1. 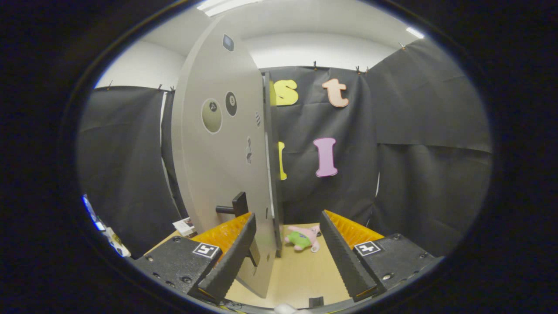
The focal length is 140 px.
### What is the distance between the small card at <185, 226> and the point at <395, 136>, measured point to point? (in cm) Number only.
150.8

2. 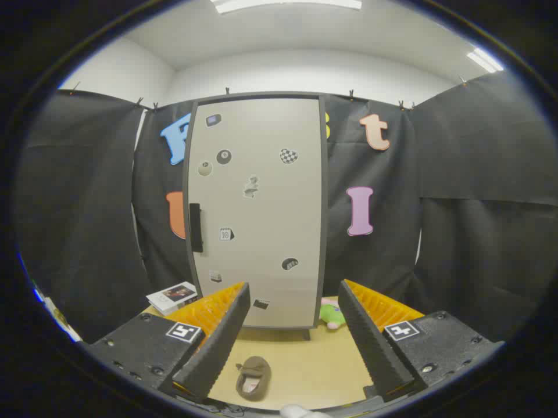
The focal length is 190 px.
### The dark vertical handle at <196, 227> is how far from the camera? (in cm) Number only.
50.3

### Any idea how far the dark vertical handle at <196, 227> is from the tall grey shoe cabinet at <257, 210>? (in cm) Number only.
19.4

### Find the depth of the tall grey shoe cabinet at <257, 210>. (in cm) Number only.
49.2

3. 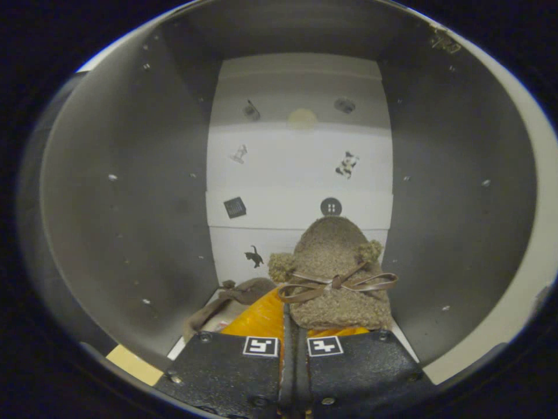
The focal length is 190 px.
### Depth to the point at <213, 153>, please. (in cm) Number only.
33.0

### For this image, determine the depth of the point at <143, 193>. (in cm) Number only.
18.9

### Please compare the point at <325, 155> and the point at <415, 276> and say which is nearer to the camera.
point at <415, 276>

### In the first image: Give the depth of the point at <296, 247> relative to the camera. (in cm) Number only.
59.8

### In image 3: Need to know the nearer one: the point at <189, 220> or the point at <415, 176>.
point at <415, 176>

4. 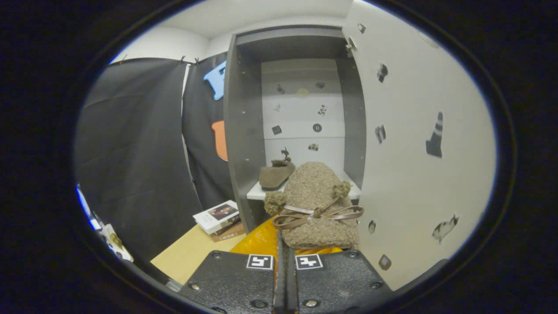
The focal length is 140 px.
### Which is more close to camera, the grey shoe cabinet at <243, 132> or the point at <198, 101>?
grey shoe cabinet at <243, 132>

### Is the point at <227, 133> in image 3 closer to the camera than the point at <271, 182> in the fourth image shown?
yep

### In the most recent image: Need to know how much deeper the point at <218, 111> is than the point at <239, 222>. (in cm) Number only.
21.5

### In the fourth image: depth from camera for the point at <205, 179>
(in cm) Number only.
92.9

